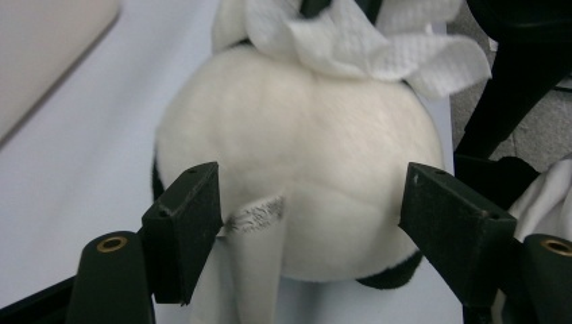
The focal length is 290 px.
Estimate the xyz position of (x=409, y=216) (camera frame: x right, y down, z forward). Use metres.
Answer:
(0.039, 0.017, 0.092)

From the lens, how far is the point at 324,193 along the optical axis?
10.8cm

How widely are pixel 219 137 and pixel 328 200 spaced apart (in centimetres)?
4.9

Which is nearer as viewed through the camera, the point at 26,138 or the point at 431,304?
the point at 431,304

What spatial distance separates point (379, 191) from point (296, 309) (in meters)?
0.128

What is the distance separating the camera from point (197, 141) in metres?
0.103

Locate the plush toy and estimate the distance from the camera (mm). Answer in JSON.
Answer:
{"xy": [297, 168], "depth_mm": 110}

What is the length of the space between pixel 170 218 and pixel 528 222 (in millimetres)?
325

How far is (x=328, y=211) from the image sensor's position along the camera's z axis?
10.9cm

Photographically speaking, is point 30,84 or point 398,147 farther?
point 30,84

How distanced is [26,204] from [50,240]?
0.129 feet

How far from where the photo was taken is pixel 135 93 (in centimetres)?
26.7

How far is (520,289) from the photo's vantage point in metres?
0.058

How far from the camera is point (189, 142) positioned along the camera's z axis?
10.3 centimetres

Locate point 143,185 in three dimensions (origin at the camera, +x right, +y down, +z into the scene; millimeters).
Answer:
(-111, 18, 228)

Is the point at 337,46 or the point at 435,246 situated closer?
the point at 435,246

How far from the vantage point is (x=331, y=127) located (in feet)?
0.370

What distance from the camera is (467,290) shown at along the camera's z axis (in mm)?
68
